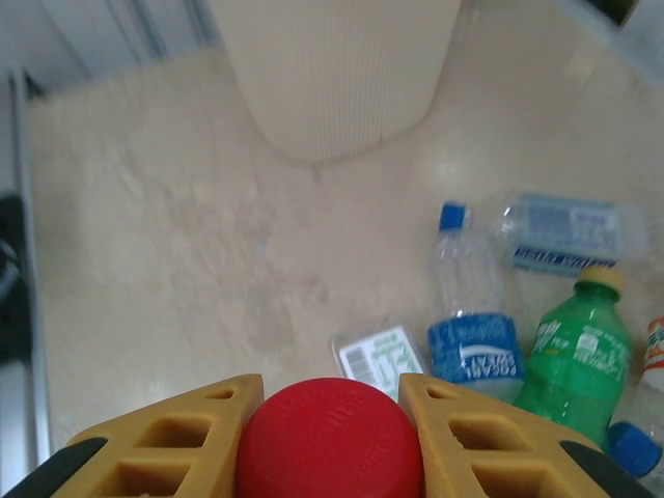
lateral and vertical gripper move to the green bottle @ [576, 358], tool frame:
right 0.167 m / down 0.121 m
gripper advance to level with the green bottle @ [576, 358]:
0.147 m
